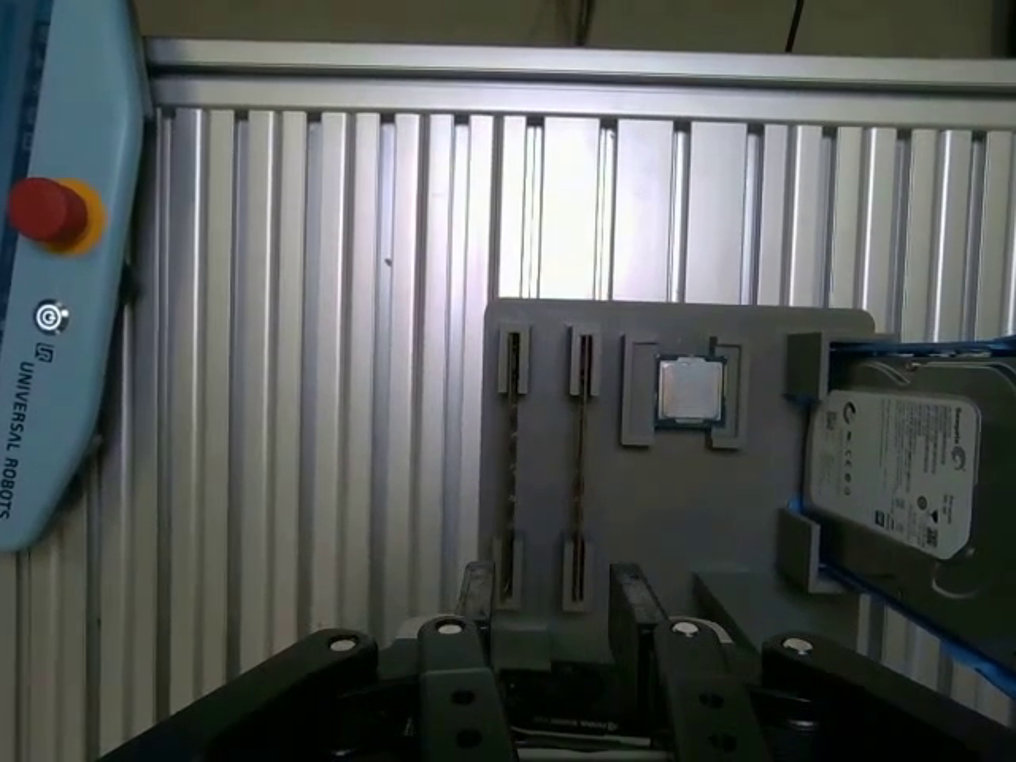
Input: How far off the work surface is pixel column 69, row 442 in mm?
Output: 36 millimetres
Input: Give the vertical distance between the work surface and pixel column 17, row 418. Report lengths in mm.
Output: 38 millimetres
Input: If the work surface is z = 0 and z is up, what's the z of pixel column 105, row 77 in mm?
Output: 40 millimetres
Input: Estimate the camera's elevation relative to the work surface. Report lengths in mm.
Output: 340 millimetres
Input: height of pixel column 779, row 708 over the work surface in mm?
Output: 239 millimetres
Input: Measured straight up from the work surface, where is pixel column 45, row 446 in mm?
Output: 37 millimetres
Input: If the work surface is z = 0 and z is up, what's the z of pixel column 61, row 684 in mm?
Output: 0 millimetres
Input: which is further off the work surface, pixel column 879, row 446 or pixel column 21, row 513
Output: Pixel column 879, row 446
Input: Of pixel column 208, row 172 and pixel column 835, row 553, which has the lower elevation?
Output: Pixel column 208, row 172
